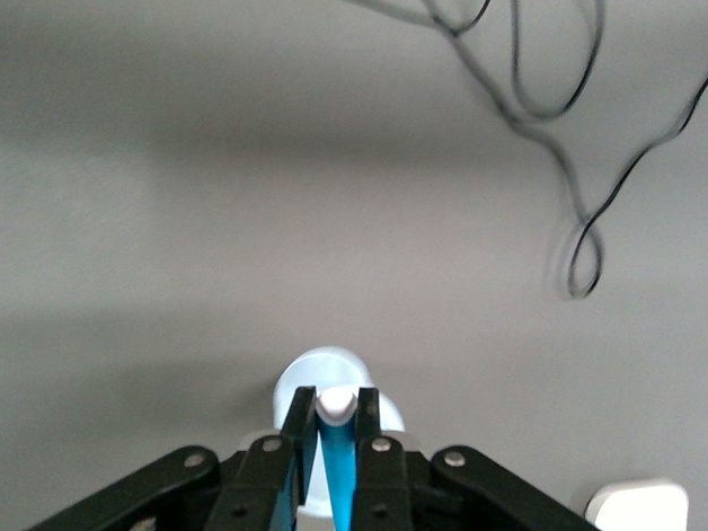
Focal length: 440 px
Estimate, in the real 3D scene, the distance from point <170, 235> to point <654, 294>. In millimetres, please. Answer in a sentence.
Point <654, 294> lies at a distance from point <170, 235> of about 485 mm.
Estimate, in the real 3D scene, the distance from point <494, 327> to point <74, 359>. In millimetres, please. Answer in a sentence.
Point <74, 359> lies at a distance from point <494, 327> of about 363 mm.
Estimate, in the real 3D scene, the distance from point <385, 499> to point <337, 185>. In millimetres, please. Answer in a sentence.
Point <337, 185> lies at a distance from point <385, 499> of about 308 mm.
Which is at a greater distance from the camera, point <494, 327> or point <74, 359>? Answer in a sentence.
Of point <494, 327> and point <74, 359>, the one sitting further away is point <494, 327>.
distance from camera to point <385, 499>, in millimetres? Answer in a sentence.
From the lens, point <385, 499> is about 90 mm away.
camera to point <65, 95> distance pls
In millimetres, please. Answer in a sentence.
In this image, the depth of point <65, 95> is roughly 323 mm.
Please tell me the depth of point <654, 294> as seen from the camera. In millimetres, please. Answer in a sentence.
In this image, the depth of point <654, 294> is roughly 461 mm.
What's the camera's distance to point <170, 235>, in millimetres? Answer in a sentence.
From where the picture was taken, point <170, 235> is about 348 mm away.
